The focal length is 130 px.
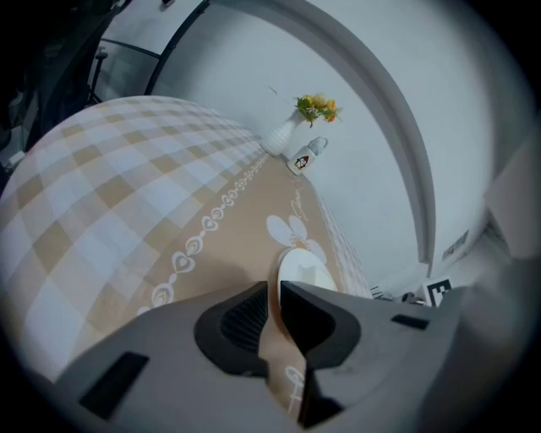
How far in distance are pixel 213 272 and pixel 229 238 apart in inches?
1.60

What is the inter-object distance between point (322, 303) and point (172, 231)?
12.2 centimetres

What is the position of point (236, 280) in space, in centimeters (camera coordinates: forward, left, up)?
(10.6, 3.2, -5.7)

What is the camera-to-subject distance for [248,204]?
0.621 ft

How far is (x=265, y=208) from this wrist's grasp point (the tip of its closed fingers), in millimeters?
130

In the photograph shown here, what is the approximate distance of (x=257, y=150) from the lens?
419 mm

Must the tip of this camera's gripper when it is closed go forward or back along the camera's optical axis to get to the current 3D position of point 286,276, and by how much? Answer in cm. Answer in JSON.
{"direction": "forward", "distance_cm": 3.9}

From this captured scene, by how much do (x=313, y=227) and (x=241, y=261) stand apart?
0.828 ft

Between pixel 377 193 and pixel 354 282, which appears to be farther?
pixel 377 193

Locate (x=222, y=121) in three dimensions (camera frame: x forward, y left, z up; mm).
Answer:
(379, 177, 348)

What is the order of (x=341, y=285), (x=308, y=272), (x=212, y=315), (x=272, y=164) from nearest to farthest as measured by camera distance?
(x=212, y=315)
(x=308, y=272)
(x=341, y=285)
(x=272, y=164)

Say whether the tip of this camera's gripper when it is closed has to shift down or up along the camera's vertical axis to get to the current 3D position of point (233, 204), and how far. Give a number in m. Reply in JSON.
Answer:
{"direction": "up", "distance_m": 0.071}

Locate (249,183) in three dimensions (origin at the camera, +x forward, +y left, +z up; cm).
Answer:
(23.2, 4.1, 6.3)

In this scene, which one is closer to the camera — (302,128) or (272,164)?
(272,164)

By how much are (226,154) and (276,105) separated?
620 mm

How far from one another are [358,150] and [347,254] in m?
0.651

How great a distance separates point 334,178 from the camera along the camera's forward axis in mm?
758

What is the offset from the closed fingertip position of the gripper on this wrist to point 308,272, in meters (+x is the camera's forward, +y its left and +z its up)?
(0.066, -0.046, -0.029)

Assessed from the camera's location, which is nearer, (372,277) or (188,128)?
(188,128)

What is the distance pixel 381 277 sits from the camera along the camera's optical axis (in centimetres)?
132.5

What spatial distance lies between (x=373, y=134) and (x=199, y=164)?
36.85 inches

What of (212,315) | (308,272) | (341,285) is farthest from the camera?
(341,285)

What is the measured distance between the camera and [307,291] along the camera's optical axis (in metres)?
0.081

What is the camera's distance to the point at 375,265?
1.183m

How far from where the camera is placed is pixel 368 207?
82.8 centimetres

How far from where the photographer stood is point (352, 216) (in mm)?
884

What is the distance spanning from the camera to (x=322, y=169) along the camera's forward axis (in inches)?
29.29
